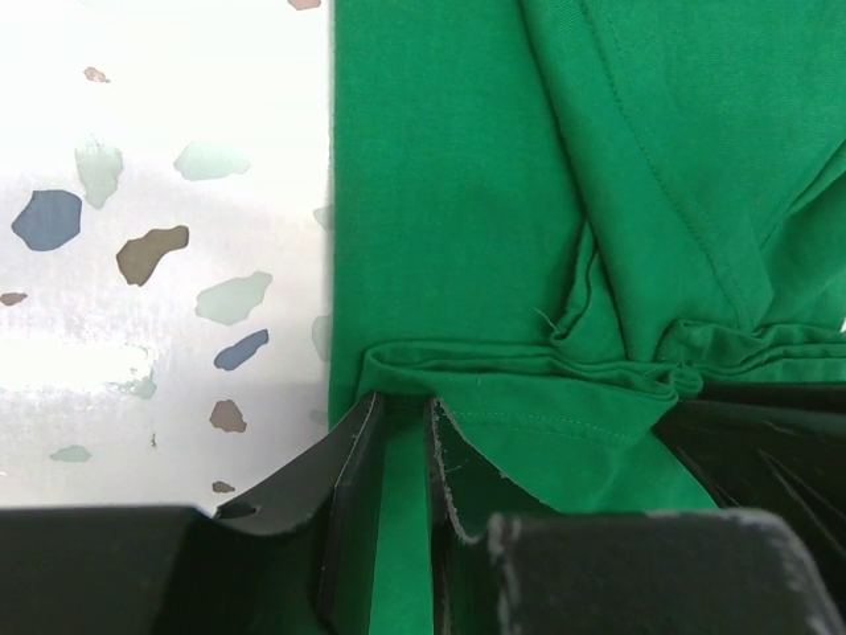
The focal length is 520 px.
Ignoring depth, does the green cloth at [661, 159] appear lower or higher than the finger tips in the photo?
The green cloth at [661, 159] is higher in the photo.
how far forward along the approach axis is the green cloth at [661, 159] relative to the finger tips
6.1 cm or so.
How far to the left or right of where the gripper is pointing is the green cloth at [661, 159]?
Roughly 7.9 cm right.
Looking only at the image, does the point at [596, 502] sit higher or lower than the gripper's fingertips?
The point at [596, 502] is lower in the image.
